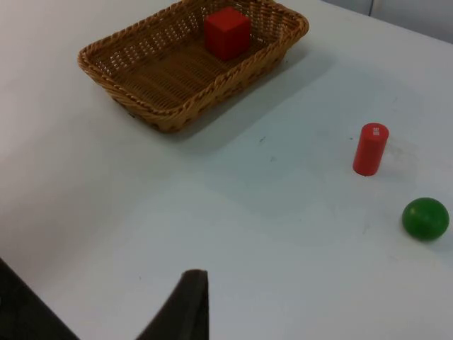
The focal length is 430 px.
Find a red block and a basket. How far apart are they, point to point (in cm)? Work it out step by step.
Red block: pixel (227, 27), depth ≈ 60.8 cm
Basket: pixel (156, 67), depth ≈ 64.3 cm
Offset across the image ≈ 11.5 cm
Depth offset = 64.3 − 60.8 = 3.5 cm
Distance = √(offset across the image² + depth offset²) = √(11.5² + 3.5²) = 12.0 cm
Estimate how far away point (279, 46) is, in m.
0.59
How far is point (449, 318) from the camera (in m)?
0.40
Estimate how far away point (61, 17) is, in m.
0.78
